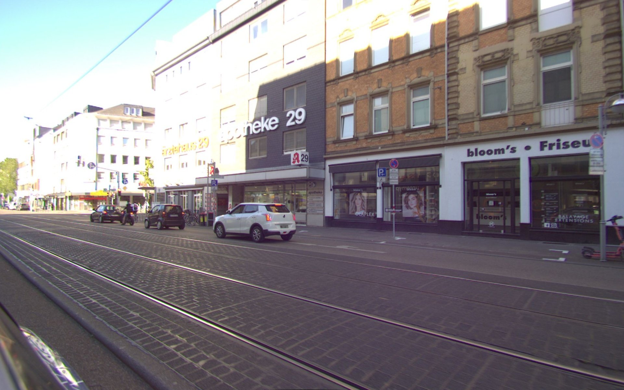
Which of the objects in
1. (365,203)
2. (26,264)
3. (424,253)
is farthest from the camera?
(365,203)

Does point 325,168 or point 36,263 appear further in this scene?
point 325,168

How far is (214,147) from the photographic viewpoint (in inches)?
1134

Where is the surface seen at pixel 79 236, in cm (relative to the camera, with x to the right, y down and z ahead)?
(-1024, 187, 1457)

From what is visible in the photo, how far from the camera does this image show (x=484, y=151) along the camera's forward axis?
46.7ft

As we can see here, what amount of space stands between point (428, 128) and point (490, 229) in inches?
242

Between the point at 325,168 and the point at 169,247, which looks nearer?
the point at 169,247

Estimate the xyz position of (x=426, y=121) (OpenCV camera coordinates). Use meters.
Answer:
(6.07, -3.57, 16.51)

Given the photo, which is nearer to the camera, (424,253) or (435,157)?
(424,253)

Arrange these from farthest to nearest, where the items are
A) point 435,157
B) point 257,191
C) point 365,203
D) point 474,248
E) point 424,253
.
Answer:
point 257,191, point 365,203, point 435,157, point 474,248, point 424,253

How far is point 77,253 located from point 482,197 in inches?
737

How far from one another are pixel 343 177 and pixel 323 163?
163 centimetres

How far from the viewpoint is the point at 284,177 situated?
67.2ft

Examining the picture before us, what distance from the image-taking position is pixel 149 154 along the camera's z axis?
59.4 meters

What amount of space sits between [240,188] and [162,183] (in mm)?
11878

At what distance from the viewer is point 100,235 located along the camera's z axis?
15.4m

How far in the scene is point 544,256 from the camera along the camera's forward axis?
9876mm

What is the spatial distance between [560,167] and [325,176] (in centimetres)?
1184

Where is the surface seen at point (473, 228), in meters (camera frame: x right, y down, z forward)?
(7.56, 1.55, 14.77)

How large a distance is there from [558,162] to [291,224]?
1128 centimetres

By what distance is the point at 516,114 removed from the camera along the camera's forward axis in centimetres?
1347

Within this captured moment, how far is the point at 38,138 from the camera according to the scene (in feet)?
262

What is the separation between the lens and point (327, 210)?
20257 mm
